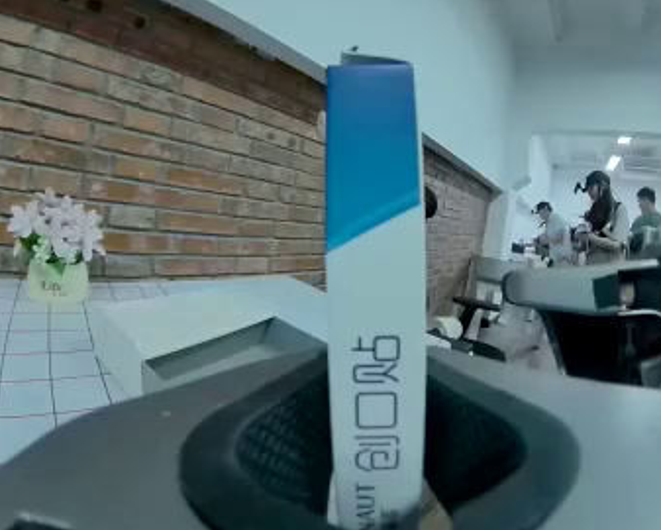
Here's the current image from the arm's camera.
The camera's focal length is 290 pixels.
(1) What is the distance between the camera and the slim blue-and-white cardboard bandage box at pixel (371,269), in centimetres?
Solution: About 8.3 cm from the camera.
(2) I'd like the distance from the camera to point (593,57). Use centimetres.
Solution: About 174.8 cm from the camera.
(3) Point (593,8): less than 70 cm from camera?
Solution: No
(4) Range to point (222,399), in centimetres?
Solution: Its depth is about 8.2 cm.
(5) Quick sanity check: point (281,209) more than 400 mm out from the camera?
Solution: Yes
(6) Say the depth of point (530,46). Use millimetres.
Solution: Maybe 2137 mm.
